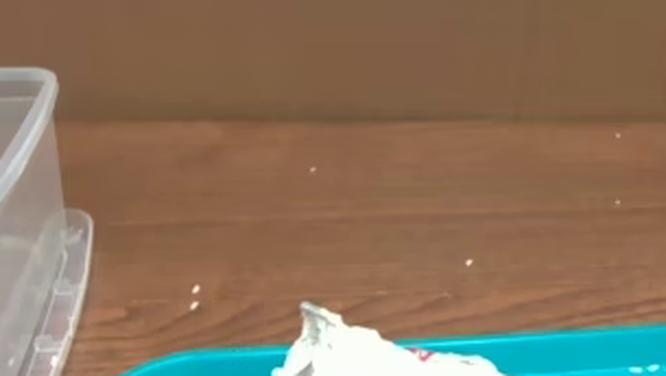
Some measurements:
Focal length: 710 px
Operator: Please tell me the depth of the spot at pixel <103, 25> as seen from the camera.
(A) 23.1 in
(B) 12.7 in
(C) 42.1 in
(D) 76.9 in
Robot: A
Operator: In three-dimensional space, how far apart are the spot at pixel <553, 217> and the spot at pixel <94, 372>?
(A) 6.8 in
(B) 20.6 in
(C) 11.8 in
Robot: C
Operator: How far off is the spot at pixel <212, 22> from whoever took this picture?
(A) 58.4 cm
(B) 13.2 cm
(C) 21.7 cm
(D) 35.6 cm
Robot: A
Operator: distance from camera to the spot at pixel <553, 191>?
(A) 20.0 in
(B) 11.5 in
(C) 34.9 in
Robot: A
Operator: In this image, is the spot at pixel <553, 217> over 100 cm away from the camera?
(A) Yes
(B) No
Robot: B
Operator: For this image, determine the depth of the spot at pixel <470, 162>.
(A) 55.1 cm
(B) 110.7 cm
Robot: A
